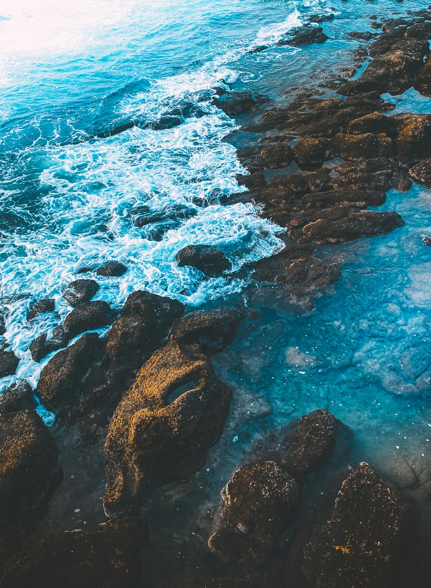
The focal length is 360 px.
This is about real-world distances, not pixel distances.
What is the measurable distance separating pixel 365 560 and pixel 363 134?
15.0m

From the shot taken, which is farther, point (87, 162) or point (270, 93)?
point (270, 93)

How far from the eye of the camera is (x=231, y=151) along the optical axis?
56.4ft

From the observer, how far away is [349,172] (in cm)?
1438

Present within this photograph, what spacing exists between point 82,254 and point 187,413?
7.88 metres

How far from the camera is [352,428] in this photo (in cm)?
789

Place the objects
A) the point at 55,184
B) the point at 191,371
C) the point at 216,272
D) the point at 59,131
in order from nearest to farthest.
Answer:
1. the point at 191,371
2. the point at 216,272
3. the point at 55,184
4. the point at 59,131

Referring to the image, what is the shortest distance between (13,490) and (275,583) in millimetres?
5138

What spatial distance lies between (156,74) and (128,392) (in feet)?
80.1

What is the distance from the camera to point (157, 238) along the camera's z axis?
1330cm

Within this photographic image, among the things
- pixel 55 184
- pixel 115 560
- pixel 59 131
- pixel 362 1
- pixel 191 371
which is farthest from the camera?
pixel 362 1

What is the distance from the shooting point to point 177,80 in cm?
2411

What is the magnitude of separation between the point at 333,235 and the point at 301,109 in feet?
33.6

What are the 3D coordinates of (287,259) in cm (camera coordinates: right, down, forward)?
(234, -112, 1176)

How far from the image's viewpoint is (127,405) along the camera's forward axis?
821cm

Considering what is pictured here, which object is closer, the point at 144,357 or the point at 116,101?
the point at 144,357

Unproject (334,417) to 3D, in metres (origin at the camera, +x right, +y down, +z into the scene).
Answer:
(2.59, 2.68, 7.88)

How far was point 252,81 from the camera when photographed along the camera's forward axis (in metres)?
23.2

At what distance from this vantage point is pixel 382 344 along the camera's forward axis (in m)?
9.27

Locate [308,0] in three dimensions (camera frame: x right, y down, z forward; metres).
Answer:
(9.13, -28.85, 35.69)

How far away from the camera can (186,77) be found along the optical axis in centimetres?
2453

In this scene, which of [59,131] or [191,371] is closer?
[191,371]

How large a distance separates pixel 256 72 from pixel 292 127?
366 inches
